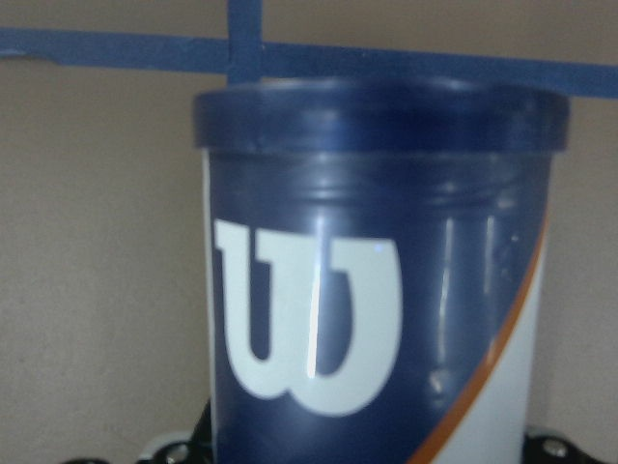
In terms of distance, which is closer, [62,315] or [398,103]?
[398,103]

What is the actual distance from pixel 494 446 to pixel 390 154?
7.7 centimetres

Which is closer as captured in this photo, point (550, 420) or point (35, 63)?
point (35, 63)

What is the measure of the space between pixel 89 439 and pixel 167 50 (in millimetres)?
134

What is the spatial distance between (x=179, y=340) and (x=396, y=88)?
0.106 meters

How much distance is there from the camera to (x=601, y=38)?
136 millimetres

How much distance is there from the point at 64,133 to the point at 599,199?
171mm

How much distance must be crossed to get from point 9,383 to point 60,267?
1.83 inches

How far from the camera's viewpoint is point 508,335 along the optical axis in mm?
141

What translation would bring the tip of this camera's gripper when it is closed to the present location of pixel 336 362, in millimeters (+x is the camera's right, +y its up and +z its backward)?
(-5, 24, 43)

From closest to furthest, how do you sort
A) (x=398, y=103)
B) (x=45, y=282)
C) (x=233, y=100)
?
(x=398, y=103) < (x=233, y=100) < (x=45, y=282)

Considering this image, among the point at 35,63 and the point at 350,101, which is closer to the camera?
the point at 350,101

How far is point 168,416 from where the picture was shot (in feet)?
0.514

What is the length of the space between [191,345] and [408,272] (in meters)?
0.079

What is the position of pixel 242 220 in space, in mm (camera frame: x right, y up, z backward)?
(-19, 3, -127)

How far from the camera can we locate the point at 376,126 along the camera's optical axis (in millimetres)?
104

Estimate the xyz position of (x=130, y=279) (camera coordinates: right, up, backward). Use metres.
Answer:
(-0.059, -0.016, -0.147)

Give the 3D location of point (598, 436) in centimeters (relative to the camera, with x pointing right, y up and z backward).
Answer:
(10.4, -7.4, -16.1)

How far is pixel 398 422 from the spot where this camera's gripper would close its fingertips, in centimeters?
4.4

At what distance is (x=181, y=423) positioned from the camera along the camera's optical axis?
15.7cm

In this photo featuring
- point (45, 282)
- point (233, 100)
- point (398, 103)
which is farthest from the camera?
point (45, 282)

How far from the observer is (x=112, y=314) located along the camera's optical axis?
0.490 ft

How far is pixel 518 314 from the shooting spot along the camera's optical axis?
14.4cm

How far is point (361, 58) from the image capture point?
0.443ft

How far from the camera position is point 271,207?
0.391ft

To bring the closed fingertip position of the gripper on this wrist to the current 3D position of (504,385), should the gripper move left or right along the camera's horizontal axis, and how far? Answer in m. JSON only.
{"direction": "right", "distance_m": 0.046}
